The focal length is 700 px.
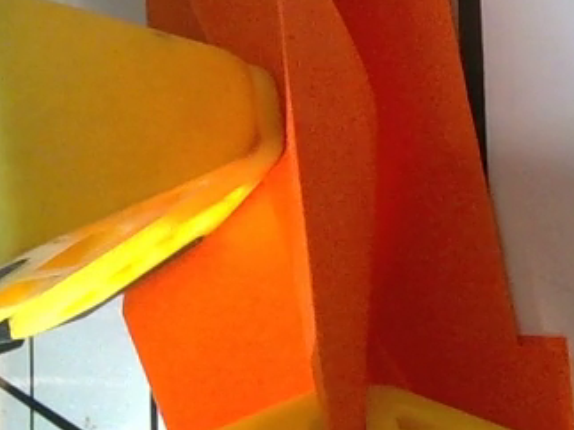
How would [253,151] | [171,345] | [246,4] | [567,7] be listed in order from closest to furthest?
1. [567,7]
2. [253,151]
3. [246,4]
4. [171,345]

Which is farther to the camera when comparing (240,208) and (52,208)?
(240,208)

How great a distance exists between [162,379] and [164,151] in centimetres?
7.3

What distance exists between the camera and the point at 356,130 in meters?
0.096

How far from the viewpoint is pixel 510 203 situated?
0.284 feet

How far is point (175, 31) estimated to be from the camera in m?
0.160

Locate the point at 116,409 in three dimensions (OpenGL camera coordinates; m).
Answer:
(-0.044, -0.051, -0.191)

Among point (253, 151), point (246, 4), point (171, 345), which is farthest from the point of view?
point (171, 345)

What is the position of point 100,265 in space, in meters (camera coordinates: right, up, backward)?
(-0.030, -0.008, -0.115)

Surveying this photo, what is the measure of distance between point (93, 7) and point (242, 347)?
122 mm

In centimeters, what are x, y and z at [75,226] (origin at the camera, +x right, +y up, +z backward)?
(-2.5, -0.1, -8.4)

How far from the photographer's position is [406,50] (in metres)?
0.099

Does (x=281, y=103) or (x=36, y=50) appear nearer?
(x=36, y=50)

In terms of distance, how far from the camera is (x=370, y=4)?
10.4 centimetres

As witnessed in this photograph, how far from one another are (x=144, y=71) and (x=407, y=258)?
4.4 cm

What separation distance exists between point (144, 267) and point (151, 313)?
0.022m

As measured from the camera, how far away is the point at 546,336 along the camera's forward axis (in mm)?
83

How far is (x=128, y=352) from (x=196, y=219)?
77 mm

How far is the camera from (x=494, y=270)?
8.8 cm

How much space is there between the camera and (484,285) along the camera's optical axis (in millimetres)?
89

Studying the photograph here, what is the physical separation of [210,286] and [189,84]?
2.08 inches

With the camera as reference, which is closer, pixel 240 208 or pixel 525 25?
pixel 525 25

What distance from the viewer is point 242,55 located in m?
0.124
